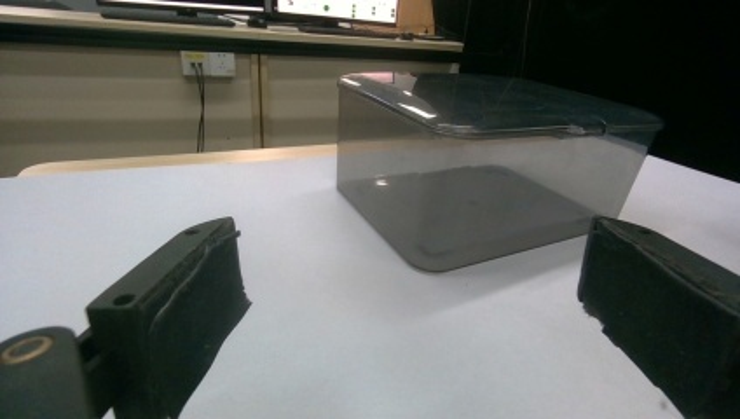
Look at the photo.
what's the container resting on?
It's resting on a white tabletop.
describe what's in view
A see-through grey lidded box sits on a white table between two dark gripper fingers, with a power outlet and screens on a desk in the background.
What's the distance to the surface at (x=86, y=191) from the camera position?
about 32.1 centimetres
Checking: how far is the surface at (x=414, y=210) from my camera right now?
about 25.2 centimetres
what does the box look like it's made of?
Clear, grey-tinted plastic
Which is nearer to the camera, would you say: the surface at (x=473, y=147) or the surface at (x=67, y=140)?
the surface at (x=473, y=147)
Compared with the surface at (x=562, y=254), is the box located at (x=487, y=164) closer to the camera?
yes
